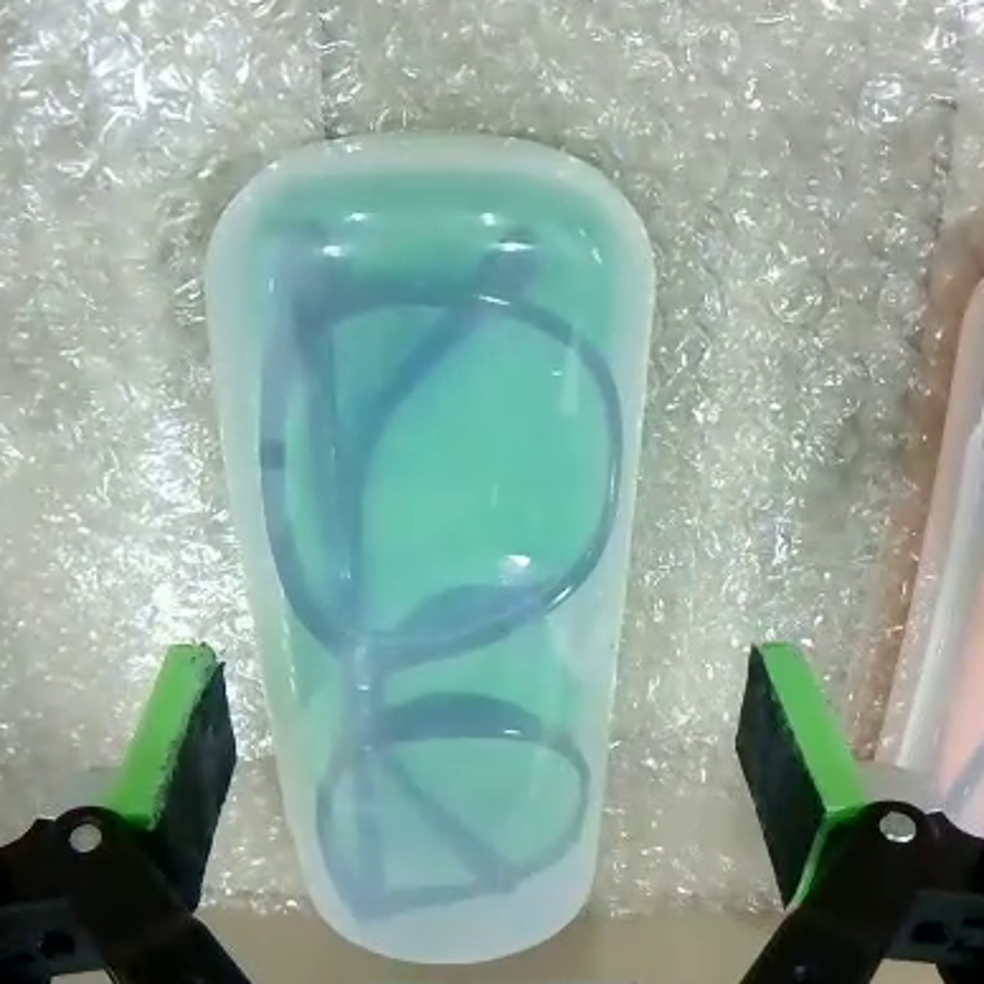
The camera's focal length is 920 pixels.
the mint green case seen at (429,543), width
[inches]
I'd say 2.7 in.

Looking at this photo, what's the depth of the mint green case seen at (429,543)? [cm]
13.2 cm.

